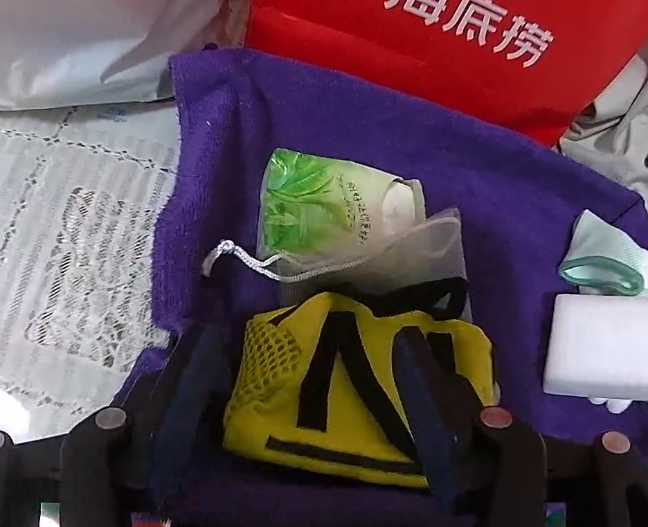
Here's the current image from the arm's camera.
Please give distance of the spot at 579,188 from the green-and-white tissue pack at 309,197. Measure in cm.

The distance of the spot at 579,188 from the green-and-white tissue pack at 309,197 is about 21.3 cm.

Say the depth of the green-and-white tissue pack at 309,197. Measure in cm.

The camera is separated from the green-and-white tissue pack at 309,197 by 18.1 cm.

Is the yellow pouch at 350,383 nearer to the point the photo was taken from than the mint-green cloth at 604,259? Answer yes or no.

Yes.

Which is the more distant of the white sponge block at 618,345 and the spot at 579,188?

Of the two, the white sponge block at 618,345 and the spot at 579,188, the farther is the spot at 579,188.

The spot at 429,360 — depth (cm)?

The depth of the spot at 429,360 is 10.3 cm.

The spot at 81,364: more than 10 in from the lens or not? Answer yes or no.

No.

